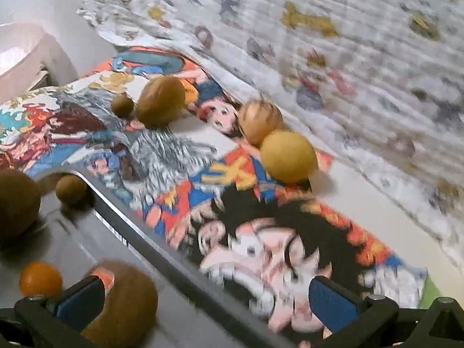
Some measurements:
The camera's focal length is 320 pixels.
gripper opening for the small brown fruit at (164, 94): 52 mm
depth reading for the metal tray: 226 mm
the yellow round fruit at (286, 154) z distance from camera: 318 mm
